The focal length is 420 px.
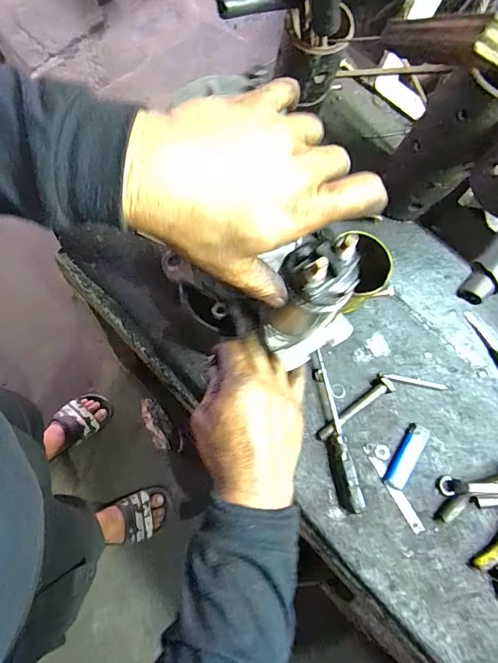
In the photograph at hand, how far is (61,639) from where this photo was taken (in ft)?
1.73

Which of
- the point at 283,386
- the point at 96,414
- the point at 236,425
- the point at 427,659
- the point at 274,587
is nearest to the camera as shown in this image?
the point at 274,587

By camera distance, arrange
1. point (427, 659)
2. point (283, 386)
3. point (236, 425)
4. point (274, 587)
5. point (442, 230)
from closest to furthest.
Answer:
point (274, 587), point (236, 425), point (283, 386), point (427, 659), point (442, 230)

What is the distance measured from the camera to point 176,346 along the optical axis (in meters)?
0.54

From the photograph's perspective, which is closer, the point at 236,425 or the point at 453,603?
the point at 236,425

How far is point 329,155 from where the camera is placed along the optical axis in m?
0.25

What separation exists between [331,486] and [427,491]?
0.11 m

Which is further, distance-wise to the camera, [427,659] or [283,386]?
[427,659]

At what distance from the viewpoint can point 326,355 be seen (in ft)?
1.85

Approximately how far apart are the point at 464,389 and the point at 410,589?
0.23 metres

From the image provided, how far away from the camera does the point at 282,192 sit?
0.23 meters

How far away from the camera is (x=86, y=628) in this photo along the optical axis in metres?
1.11

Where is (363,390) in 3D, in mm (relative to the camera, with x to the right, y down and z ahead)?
(139, 70, 552)

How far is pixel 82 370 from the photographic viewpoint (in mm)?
1201

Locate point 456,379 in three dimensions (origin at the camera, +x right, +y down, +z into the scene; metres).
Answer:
(0.255, 0.056, 0.561)

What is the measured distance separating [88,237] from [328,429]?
394 mm

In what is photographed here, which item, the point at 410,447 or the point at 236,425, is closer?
the point at 236,425

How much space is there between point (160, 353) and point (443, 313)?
37.5cm

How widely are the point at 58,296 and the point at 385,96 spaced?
1.02 meters

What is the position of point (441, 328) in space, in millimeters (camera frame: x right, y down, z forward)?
(246, -8, 577)

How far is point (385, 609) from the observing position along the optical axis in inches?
19.90

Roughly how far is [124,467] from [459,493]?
930 mm

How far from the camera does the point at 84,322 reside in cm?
122.5
